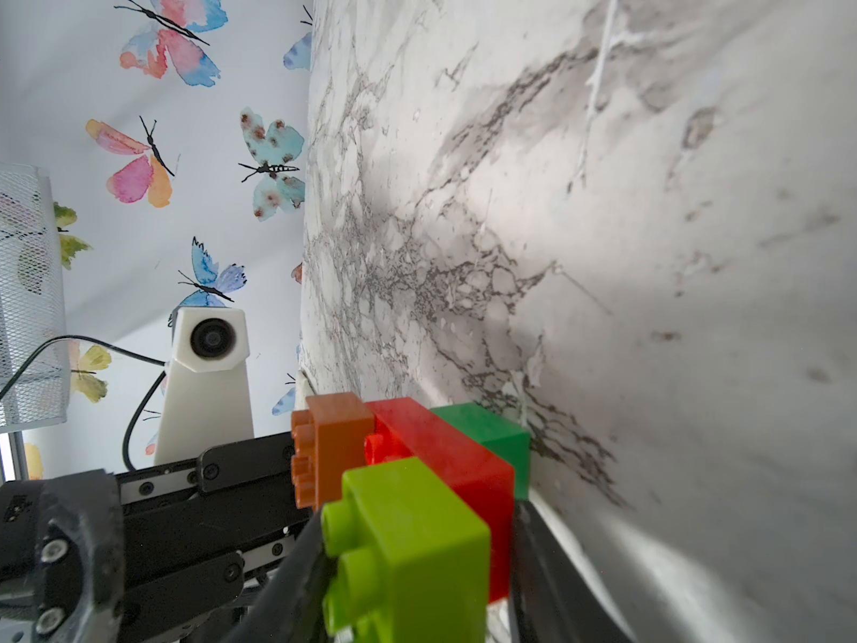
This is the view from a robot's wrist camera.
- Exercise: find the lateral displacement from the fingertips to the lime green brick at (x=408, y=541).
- 2 mm to the left, more or less.
